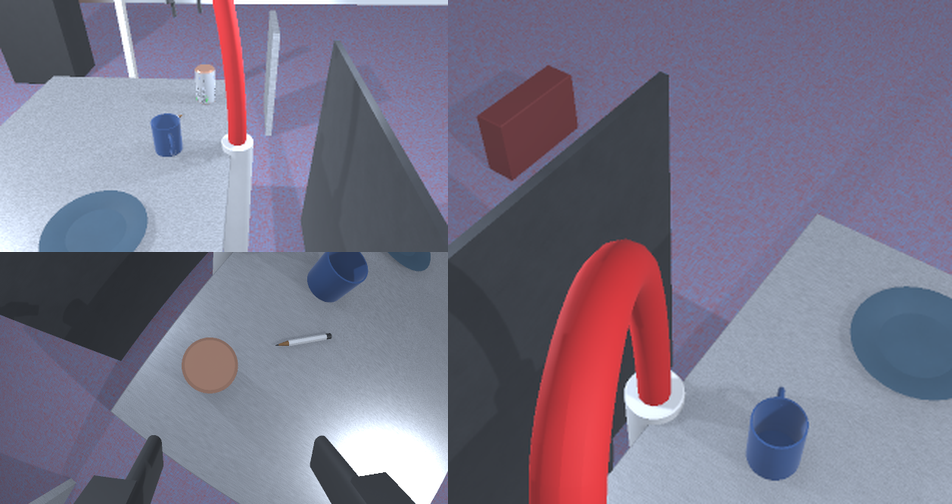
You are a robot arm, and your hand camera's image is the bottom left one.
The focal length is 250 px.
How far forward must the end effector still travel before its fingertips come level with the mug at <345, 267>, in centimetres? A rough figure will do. Looks like 31 cm.
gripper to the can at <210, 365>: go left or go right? Looks like left.
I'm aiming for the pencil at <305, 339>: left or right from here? My answer: right.
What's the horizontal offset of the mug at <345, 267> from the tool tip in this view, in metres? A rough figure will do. Should be 0.23 m right.
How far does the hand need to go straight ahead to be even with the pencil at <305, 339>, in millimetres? 298 mm ahead.
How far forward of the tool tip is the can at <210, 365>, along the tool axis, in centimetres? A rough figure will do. 17 cm forward.
